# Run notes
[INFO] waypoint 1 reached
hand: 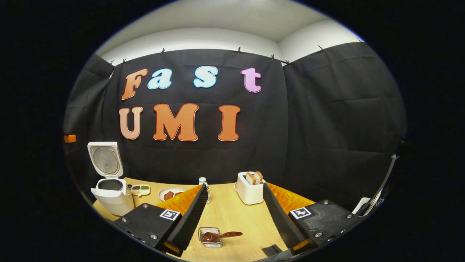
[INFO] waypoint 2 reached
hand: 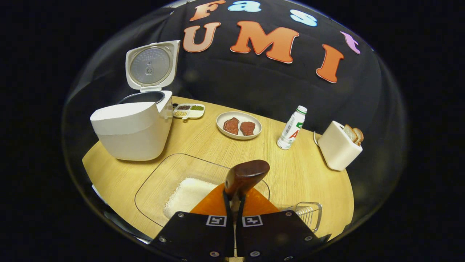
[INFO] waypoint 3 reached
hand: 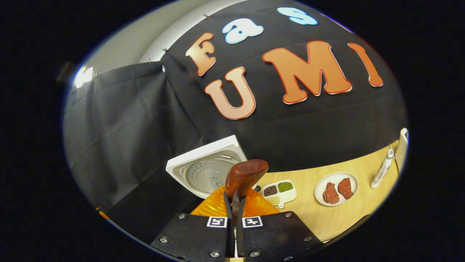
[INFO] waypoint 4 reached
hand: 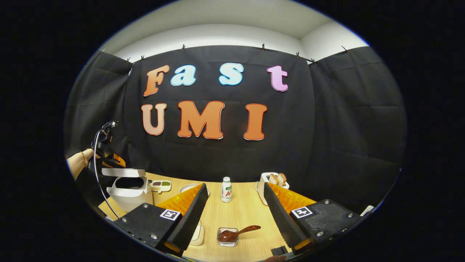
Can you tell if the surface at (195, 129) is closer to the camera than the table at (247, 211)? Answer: No
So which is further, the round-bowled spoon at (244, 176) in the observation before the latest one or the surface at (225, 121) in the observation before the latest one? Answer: The surface at (225, 121) in the observation before the latest one is deeper.
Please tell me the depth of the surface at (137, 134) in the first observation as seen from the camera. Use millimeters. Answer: Maybe 715 mm.
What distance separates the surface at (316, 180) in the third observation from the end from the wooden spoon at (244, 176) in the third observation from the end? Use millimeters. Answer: ~378 mm
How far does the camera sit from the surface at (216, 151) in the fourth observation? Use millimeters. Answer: Estimated at 884 mm.
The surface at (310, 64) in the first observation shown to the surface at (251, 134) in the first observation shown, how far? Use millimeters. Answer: Around 938 mm, point to point.
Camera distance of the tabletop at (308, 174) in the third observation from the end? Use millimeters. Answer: Roughly 318 mm from the viewpoint.
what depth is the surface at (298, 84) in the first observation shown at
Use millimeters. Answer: I'd say 885 mm.
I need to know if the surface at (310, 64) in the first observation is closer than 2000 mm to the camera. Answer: Yes
